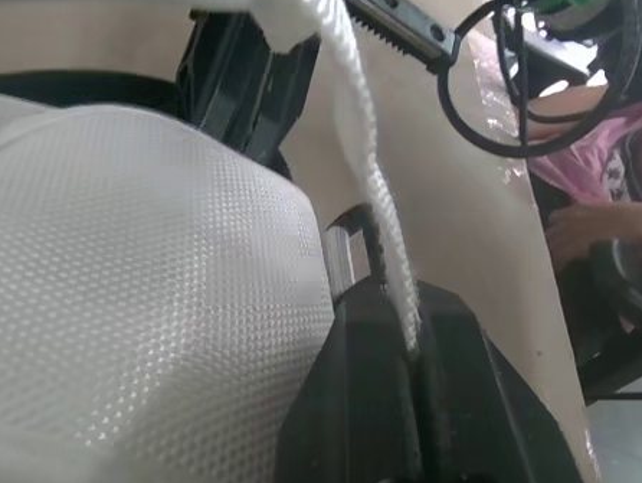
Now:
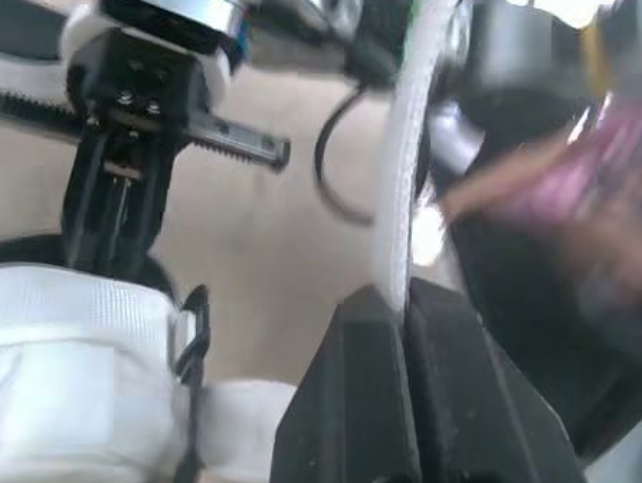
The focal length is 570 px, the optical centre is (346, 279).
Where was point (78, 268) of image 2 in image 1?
[211, 136]
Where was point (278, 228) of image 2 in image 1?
[377, 131]
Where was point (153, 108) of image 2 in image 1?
out of view
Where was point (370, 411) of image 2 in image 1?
on the gripper
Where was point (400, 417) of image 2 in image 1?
on the gripper
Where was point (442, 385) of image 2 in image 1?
on the gripper
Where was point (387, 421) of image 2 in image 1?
on the gripper
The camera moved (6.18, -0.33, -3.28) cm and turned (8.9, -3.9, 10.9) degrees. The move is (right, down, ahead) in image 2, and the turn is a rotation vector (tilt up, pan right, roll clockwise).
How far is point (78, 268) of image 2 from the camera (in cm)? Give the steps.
In image 1: (211, 136)
Lens distortion: small
With the camera's turn undone = (211, 136) rotated by (-8.9, 3.9, -10.9) degrees = (238, 251)
Parallax in x = 238 - 78 = 160 px
Pixels from centre = 238 - 346 = -108 px
Depth = (focal length · move right - pixels from centre · move ahead) / parallax = (570 · 6.18 - (-108) · (-3.28)) / 160 = (3522.6 - 354.24) / 160 = 3168.36 / 160 = 19.8 cm
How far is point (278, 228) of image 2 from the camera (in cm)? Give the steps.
In image 1: (377, 131)
Lens distortion: small
With the camera's turn undone = (377, 131) rotated by (-8.9, 3.9, -10.9) degrees = (395, 215)
Parallax in x = 395 - 278 = 117 px
Pixels from centre = 395 - 346 = 49 px
Depth = (focal length · move right - pixels from centre · move ahead) / parallax = (570 · 6.18 - 49 · (-3.28)) / 117 = (3522.6 - (-160.72)) / 117 = 3683.32 / 117 = 31.5 cm
